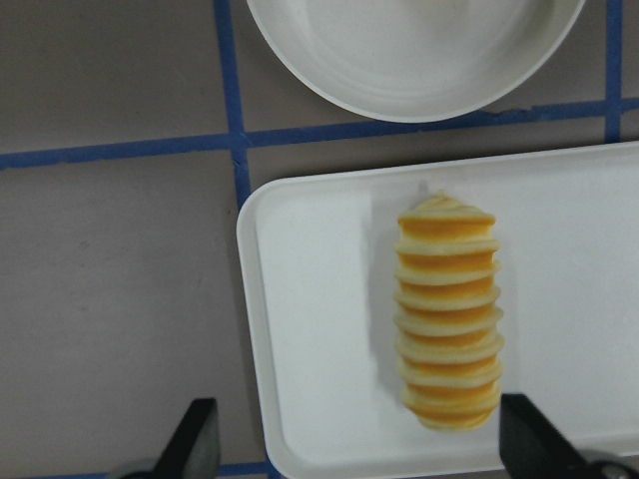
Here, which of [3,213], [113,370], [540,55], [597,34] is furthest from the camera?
[113,370]

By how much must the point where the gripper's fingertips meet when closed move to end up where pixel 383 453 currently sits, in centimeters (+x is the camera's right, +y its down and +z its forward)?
(3.3, 10.2, 18.3)

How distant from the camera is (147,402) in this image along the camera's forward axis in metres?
0.338

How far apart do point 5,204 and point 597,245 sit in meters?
0.397

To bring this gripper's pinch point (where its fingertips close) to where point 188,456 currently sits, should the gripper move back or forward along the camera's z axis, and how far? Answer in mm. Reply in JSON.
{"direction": "back", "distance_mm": 46}

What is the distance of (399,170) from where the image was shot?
0.288 m

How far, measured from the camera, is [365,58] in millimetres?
283

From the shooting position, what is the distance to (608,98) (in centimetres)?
29.1

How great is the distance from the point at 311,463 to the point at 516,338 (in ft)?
0.578

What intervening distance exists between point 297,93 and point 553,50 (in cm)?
15.1

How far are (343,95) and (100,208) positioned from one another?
0.177 metres

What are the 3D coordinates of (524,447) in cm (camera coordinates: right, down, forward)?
(5.5, 5.9, 12.7)

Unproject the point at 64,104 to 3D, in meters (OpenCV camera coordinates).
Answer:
(-0.167, -0.084, 0.294)

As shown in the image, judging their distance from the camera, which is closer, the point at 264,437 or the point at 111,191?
the point at 111,191

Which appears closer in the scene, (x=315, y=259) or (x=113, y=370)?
(x=315, y=259)

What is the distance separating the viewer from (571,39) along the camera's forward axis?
0.930 ft

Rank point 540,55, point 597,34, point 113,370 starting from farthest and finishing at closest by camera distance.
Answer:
point 113,370 → point 597,34 → point 540,55

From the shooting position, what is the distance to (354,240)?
1.015 feet

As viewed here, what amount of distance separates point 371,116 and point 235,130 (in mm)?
90

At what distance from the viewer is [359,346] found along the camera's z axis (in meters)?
0.325

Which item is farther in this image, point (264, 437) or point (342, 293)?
point (264, 437)

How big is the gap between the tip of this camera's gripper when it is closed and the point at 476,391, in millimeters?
153

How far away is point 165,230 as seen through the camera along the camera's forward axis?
12.22 inches

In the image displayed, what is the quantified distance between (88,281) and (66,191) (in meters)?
0.063

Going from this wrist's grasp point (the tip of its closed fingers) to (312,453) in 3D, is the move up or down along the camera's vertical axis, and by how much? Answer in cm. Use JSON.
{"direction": "down", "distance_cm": 10.2}

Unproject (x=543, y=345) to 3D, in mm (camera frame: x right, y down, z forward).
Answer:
(153, 77, 324)

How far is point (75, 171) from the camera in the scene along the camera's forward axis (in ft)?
0.992
